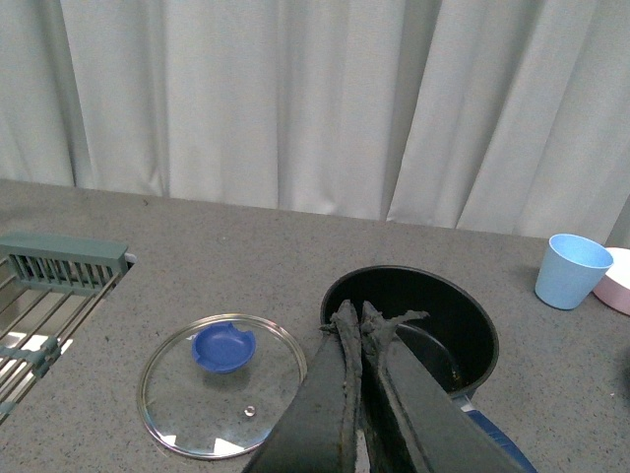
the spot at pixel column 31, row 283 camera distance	61.0 cm.
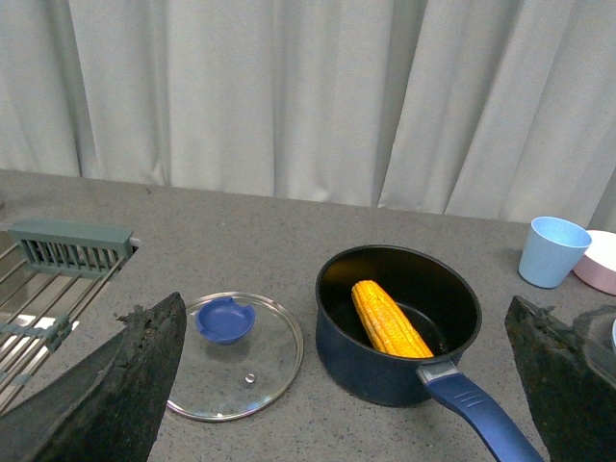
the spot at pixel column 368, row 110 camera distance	61.5 cm.
